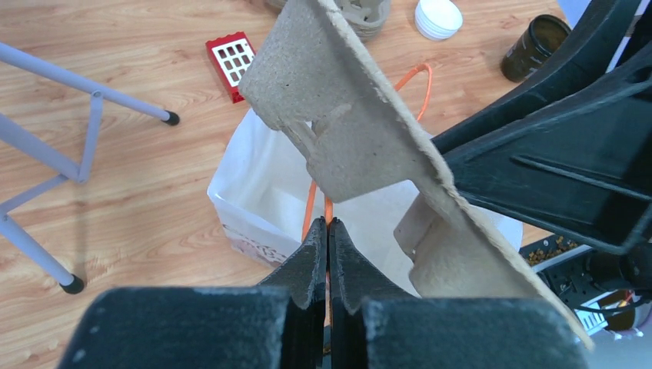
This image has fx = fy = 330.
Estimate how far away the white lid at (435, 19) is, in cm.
63.9
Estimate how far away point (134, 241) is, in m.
0.438
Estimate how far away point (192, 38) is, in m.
0.539
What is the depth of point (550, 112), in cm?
12.7
